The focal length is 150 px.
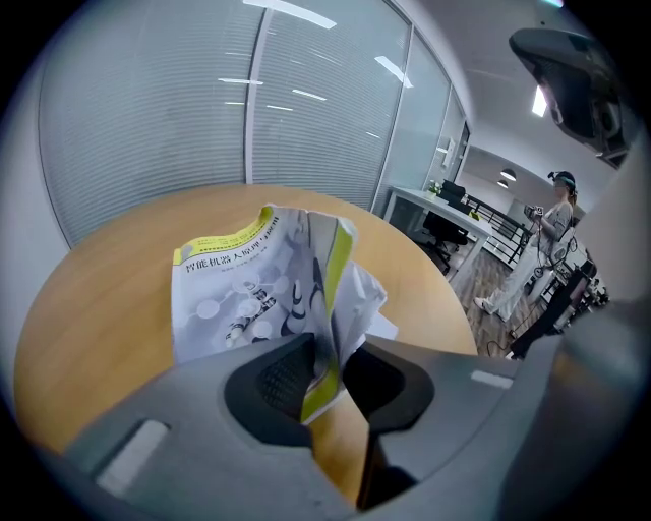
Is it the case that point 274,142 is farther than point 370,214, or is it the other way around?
point 274,142

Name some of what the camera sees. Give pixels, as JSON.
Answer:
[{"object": "slatted glass wall", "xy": [204, 103]}]

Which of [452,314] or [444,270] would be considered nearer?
[452,314]

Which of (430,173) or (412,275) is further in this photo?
(430,173)

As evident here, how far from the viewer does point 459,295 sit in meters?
1.358

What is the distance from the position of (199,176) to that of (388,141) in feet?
4.482

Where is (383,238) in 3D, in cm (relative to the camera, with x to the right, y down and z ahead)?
(14.6, -5.1, 35.2)

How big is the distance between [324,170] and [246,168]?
1.619 ft

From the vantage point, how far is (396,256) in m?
0.289

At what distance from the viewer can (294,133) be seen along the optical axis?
0.672m

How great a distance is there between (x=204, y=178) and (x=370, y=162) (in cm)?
114.9

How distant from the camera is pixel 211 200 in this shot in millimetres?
403

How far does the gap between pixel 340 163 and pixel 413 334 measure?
1091 mm

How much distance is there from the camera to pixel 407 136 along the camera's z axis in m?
1.125

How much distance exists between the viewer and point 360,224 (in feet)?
1.310

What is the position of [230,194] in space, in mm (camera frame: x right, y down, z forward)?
(-328, -231, 471)

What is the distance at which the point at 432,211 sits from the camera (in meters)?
1.133

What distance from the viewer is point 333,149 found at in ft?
2.785
